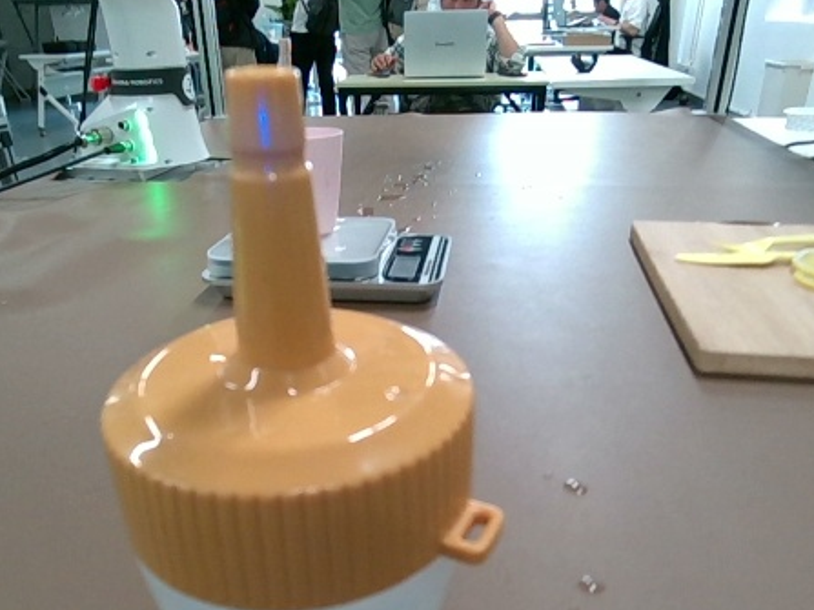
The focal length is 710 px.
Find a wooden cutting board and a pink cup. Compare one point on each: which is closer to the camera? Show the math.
Wooden cutting board: pixel (742, 321), depth ≈ 48.5 cm
Pink cup: pixel (325, 142), depth ≈ 57.3 cm
Depths: 48.5 < 57.3
Closer: wooden cutting board
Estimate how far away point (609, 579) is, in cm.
29.0
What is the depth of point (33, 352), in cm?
50.6
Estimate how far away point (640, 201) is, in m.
0.868
